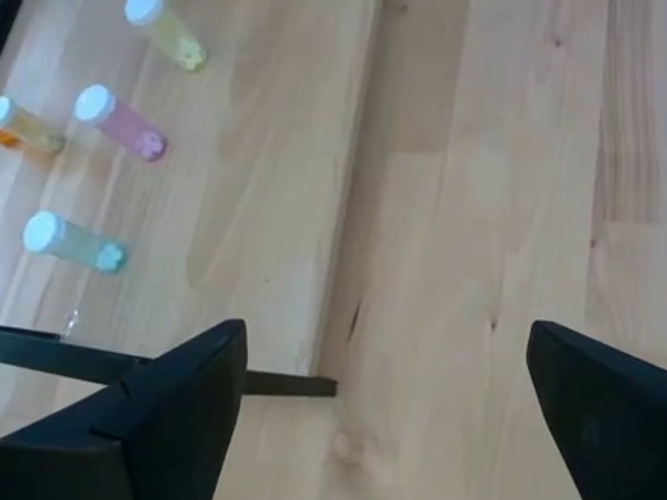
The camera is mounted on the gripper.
Depth to pixel column 523, row 109, please. Answer in cm. Leave out the unit. Answer: 33.2
Camera distance of pixel column 26, row 314 in cm? Leave out the unit. Answer: 43.2
Distance of pixel column 54, row 115 from the lens in cm? Leave out the unit. Answer: 50.4
So how far away from us is pixel column 329, row 152 in this picture in cm? Leave out the unit. Answer: 32.1
